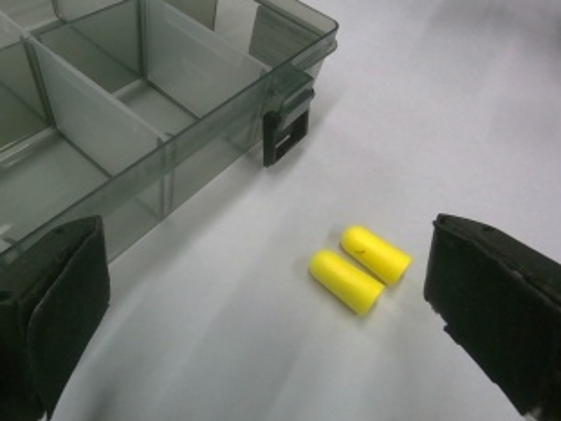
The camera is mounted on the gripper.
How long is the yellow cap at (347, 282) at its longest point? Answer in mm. 23mm.
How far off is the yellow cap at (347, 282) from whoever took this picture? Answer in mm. 128mm.
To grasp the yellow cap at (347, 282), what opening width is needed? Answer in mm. 11mm.
